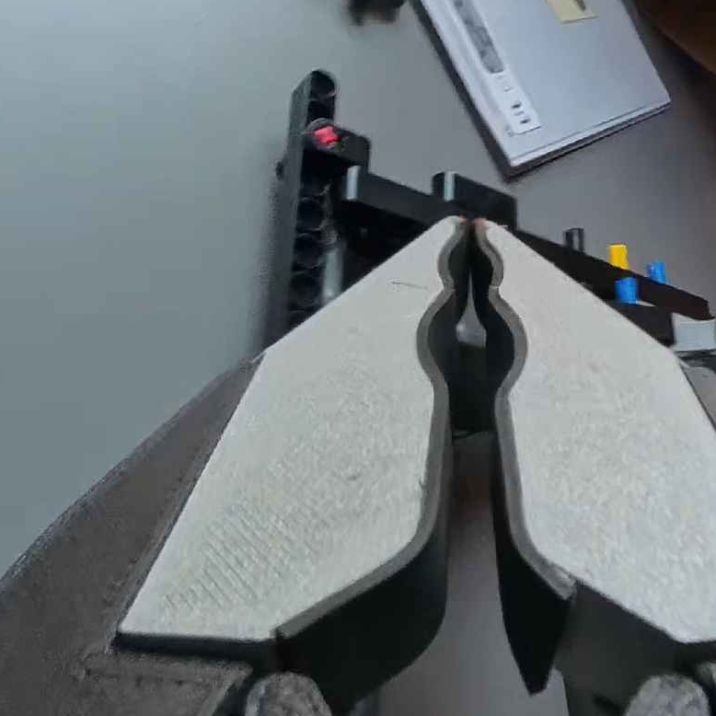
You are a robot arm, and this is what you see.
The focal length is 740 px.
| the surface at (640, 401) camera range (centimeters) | 8.7 |
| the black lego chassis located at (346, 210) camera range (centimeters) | 14.7 |
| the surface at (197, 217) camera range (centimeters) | 15.0 |
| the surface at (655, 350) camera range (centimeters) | 9.4 |
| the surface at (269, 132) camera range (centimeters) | 16.5 |
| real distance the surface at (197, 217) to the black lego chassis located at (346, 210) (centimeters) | 2.9 |
